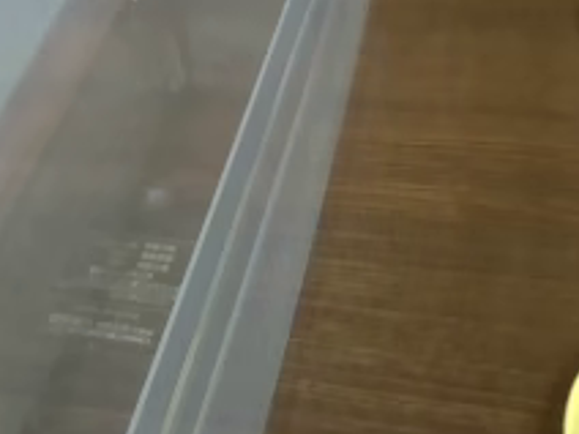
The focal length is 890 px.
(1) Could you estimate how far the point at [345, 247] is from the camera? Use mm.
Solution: 288mm
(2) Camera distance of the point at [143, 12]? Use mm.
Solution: 383mm
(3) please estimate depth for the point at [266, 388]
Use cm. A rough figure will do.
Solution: 25cm
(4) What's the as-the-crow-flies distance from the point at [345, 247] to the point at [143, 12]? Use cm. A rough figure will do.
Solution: 16cm
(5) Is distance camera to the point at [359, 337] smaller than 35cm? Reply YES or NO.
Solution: YES
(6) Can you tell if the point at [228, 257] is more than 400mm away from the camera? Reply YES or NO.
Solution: NO
